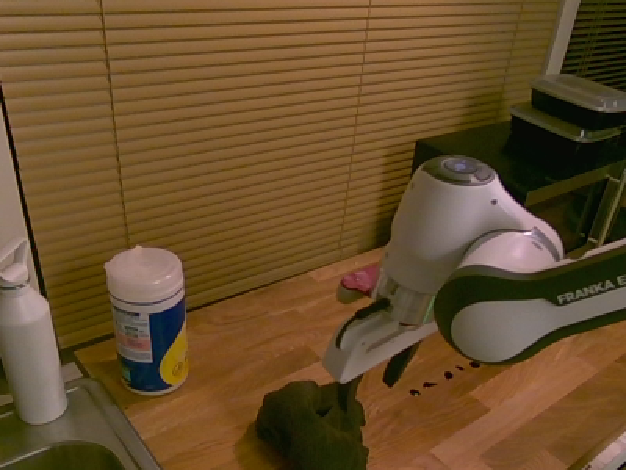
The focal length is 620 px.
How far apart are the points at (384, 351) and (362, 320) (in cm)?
8.1
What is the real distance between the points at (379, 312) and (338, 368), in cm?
7.7
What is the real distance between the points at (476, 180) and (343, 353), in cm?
22.9
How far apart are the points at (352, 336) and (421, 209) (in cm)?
15.6
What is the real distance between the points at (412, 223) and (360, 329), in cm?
13.0
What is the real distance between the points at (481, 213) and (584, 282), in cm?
13.3
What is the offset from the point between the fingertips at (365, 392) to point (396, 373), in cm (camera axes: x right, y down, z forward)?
4.2, -2.5, 0.2
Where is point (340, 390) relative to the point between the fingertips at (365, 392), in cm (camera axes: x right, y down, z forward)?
-3.5, -0.9, -5.0
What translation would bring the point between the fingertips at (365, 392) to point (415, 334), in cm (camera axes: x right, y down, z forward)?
5.6, -8.2, -7.0
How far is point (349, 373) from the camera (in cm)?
70.4
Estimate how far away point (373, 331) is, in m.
0.677
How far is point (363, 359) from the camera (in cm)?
70.6
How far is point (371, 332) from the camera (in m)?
0.676
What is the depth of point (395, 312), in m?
0.684
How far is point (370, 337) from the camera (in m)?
0.678
